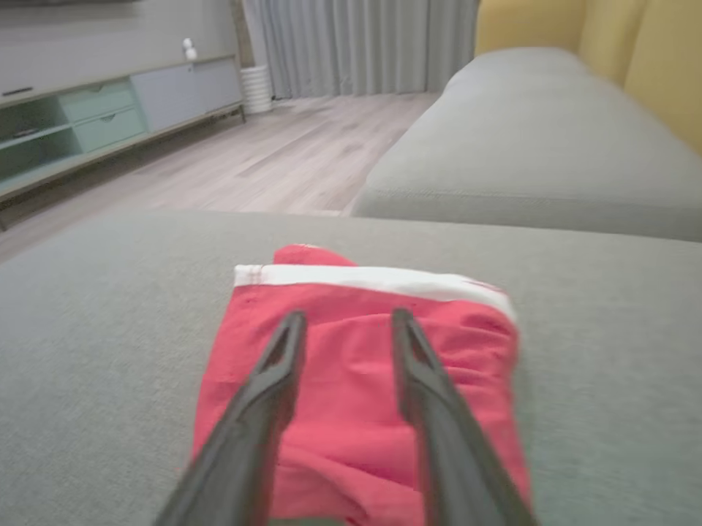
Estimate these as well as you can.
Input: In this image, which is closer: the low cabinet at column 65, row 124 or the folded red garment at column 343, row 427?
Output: folded red garment
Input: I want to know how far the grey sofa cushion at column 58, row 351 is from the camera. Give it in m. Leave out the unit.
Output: 0.270
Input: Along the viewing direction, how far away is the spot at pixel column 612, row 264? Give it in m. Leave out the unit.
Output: 0.294
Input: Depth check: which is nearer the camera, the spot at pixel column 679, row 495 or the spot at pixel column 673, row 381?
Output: spot at pixel column 679, row 495
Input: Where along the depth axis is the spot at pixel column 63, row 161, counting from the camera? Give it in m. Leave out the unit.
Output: 1.909
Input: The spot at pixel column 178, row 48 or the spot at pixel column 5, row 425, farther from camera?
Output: spot at pixel column 178, row 48
